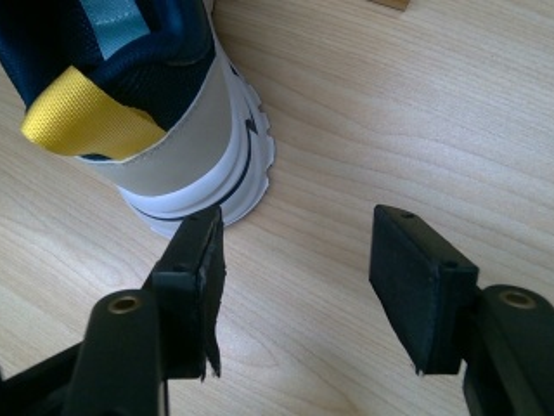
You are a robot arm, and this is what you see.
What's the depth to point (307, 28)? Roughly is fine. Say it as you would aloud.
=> two hundred millimetres
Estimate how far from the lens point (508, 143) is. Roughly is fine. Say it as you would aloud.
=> one hundred seventy-six millimetres
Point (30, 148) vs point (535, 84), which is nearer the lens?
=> point (535, 84)
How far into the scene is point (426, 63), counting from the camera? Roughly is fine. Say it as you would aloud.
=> one hundred eighty-eight millimetres
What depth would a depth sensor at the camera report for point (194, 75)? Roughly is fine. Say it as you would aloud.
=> one hundred twenty-four millimetres
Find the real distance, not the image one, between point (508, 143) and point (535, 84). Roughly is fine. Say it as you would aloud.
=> thirty-two millimetres
